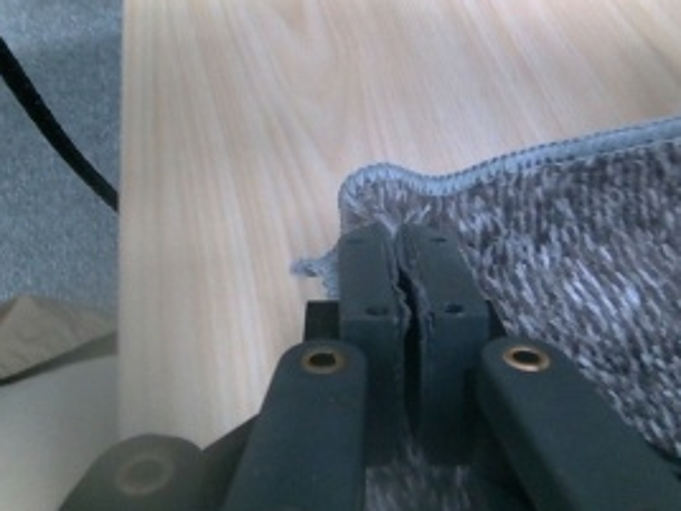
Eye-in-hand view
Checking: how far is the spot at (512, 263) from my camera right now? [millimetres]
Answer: Somewhere near 151 millimetres.
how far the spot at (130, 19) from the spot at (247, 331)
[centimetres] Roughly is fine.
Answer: My estimate is 16 centimetres.
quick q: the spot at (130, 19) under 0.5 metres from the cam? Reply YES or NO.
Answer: YES
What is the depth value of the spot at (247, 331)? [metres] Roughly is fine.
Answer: About 0.16 metres.
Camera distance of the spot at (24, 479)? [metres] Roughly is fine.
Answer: It's 0.20 metres away.
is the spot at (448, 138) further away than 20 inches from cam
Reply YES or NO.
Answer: NO
